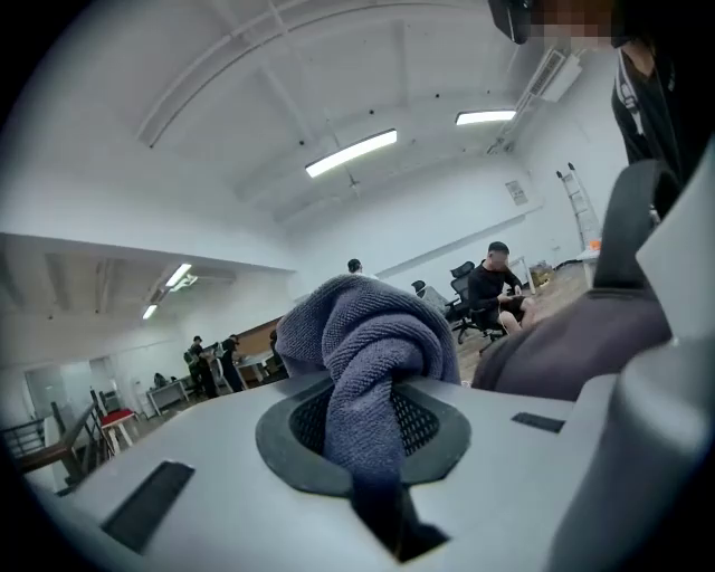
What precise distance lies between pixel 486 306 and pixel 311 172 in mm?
2493

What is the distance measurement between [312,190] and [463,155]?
3.368 meters

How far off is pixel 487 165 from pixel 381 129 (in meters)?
2.672

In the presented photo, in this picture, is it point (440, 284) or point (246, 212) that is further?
point (440, 284)

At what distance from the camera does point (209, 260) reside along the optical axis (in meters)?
1.496

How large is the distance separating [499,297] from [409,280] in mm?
1930

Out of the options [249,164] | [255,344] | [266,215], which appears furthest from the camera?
[255,344]

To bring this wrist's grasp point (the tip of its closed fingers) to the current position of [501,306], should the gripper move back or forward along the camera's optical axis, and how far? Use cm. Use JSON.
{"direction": "forward", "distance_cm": 121.8}

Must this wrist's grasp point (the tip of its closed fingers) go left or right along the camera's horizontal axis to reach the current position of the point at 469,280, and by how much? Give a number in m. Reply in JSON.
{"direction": "right", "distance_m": 1.114}

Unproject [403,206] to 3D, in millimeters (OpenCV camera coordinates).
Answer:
(888, -1576, 3100)

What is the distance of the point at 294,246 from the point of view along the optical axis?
338.4 centimetres

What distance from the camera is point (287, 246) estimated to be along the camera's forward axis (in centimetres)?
320.8

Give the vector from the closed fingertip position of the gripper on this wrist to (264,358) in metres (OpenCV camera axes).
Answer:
(-1.935, 1.425, 2.915)

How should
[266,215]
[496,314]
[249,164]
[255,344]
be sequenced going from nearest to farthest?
[496,314] → [249,164] → [266,215] → [255,344]

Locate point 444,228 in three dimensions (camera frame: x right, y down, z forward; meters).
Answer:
(1.674, -1.128, 3.026)

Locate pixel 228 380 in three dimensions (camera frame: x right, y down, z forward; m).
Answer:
(-2.484, 1.810, 2.494)

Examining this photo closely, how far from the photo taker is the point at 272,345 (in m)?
2.873

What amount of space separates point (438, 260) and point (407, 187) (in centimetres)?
162.0

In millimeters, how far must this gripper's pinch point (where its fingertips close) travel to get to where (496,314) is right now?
1781

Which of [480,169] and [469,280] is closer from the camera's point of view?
[469,280]

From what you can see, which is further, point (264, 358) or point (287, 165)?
point (264, 358)

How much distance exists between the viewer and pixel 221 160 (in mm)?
1537

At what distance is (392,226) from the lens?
3.150m

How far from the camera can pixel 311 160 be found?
2183 millimetres

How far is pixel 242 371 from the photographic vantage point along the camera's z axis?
359.8cm

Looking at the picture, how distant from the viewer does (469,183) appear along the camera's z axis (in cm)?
287.1

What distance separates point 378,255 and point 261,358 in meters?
3.160
